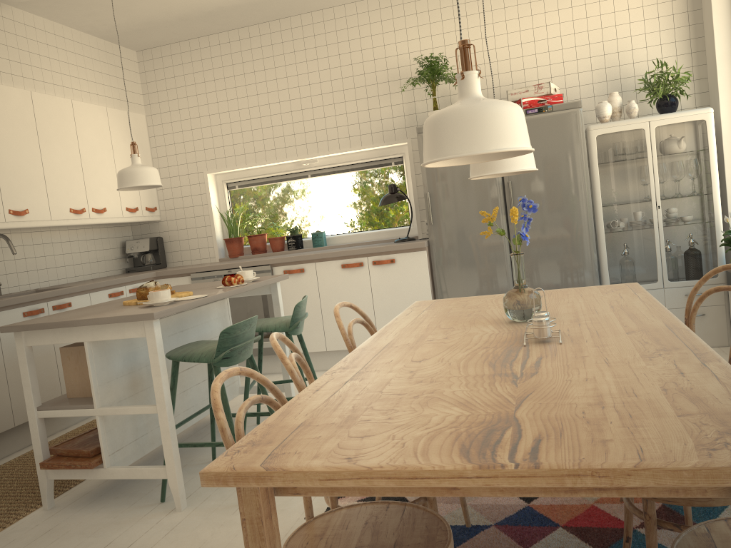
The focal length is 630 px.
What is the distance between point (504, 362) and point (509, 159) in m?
0.79

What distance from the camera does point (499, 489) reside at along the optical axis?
1.03 m

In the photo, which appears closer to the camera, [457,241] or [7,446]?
[7,446]

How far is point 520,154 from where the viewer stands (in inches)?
52.5

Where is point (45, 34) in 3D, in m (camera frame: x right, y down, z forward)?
(-2.35, -1.72, 4.65)

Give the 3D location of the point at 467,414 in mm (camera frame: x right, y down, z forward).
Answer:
(183, 261, 1141)

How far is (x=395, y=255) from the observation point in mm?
4678

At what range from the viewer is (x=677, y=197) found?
422 centimetres

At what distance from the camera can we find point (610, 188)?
4.33 metres

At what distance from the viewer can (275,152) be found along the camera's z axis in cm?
544

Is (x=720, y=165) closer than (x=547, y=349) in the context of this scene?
No

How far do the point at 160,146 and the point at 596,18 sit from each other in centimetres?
379

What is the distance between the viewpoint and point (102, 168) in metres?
5.10

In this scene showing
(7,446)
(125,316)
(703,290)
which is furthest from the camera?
(703,290)

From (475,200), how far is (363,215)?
1.25 metres

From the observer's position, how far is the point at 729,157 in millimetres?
4303

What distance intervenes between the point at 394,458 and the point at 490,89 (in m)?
4.38

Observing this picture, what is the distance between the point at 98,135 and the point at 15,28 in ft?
3.18

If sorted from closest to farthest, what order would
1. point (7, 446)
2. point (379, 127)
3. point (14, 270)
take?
1. point (7, 446)
2. point (14, 270)
3. point (379, 127)

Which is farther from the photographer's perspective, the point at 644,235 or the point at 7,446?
the point at 644,235

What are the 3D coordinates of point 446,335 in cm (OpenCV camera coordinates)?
(24, 20, 189)

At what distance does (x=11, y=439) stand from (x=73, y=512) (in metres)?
1.29

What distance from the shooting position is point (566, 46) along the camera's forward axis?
15.5 ft
